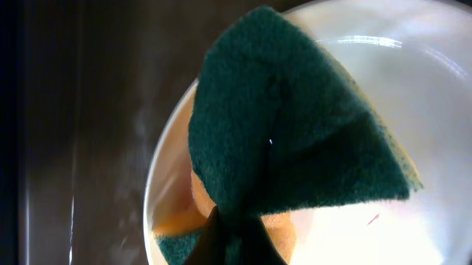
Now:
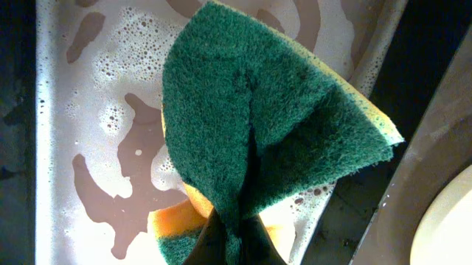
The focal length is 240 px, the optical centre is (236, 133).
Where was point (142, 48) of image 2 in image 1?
out of view
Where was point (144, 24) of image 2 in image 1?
out of view
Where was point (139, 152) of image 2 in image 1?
out of view
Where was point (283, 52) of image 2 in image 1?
moved
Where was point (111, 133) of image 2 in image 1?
out of view
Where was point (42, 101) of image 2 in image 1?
out of view
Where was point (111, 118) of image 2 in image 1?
out of view
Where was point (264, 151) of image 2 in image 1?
moved
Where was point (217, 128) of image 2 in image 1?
moved
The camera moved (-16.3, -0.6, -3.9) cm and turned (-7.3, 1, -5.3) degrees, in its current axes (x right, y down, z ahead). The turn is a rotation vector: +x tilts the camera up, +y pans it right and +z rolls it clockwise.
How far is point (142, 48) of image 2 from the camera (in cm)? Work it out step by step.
Match in image 1: out of view, so can't triangulate
Estimated depth ≈ 12.4 cm
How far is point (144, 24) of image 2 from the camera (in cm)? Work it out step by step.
Match in image 1: out of view, so can't triangulate
Estimated depth ≈ 12.0 cm
